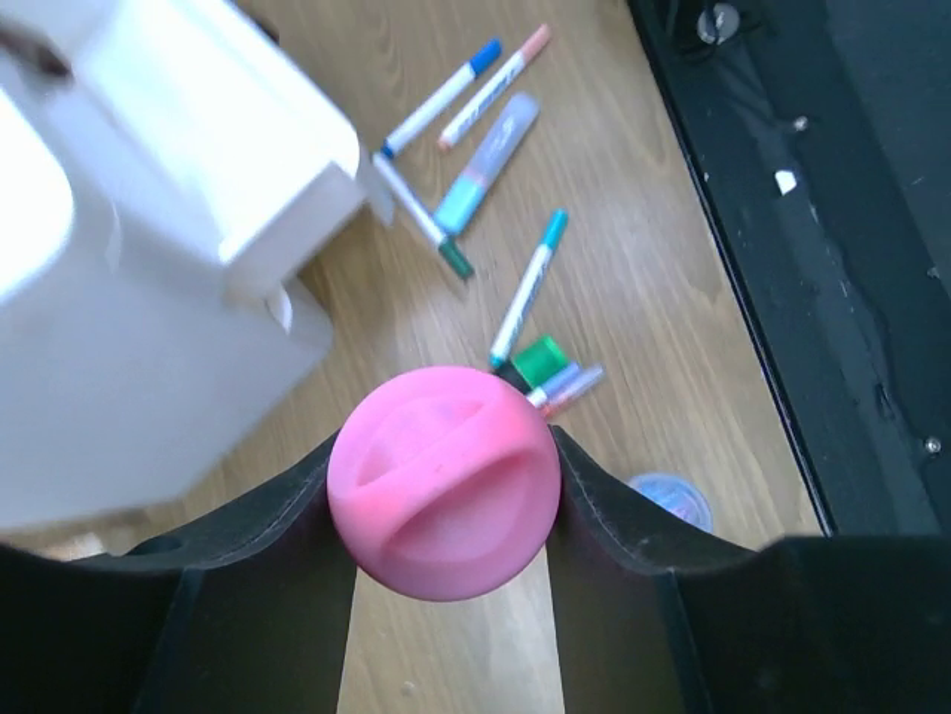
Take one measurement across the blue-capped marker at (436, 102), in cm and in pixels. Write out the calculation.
True size ≈ 12.4 cm
Endpoints: (384, 153), (500, 42)
Size in pixels = √((500 − 384)² + (153 − 42)²) = 161 px
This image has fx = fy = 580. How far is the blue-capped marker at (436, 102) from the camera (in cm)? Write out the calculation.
Depth = focal length × true size ÷ size in pixels = 580 × 12.4 ÷ 161 = 44.7 cm
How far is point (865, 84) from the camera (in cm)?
41.8
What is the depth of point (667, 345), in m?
0.41
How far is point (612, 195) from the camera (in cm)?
43.1
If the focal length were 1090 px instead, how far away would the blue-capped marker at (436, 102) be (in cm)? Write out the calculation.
Depth = focal length × true size ÷ size in pixels = 1090 × 12.4 ÷ 161 = 84.0 cm
